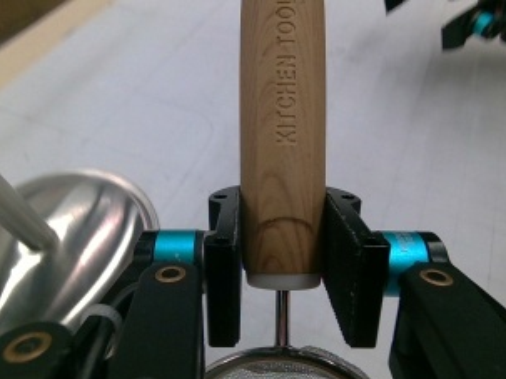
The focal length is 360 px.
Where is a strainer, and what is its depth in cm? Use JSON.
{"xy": [281, 371], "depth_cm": 9.3}
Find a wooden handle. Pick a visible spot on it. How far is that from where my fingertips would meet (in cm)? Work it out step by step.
Where the fingertips would meet: at (276, 224), depth: about 11.4 cm
Wooden handle: at (283, 74), depth: about 8.9 cm
Forward = object depth - fingertip depth = 8.9 - 11.4 = -2.5 cm
Right of the fingertips: about 0.0 cm
Down from the fingertips: about -3.9 cm
Total distance = sqrt(forward^2 + right^2 + down^2) = sqrt((-2.5)^2 + 0.0^2 + (-3.9)^2) = 4.6 cm
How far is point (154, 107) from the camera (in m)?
0.338
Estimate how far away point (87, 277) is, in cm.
23.2
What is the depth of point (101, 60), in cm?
38.4
